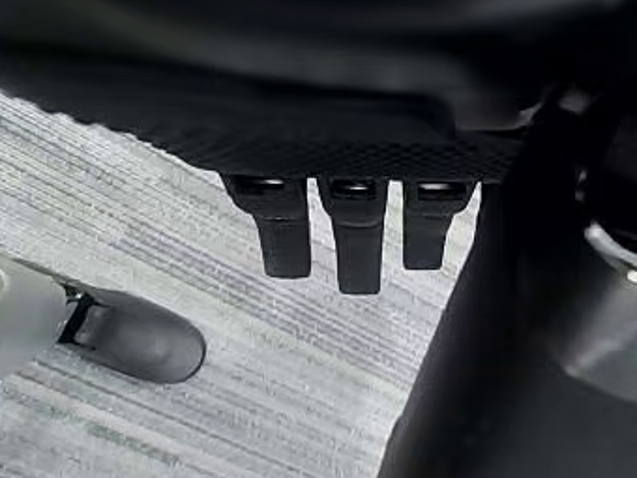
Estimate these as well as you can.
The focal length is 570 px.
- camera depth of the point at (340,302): 591 mm.
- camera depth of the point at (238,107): 70 mm.
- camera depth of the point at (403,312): 602 mm.
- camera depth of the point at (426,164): 84 mm.
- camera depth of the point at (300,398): 581 mm.
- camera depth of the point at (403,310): 602 mm.
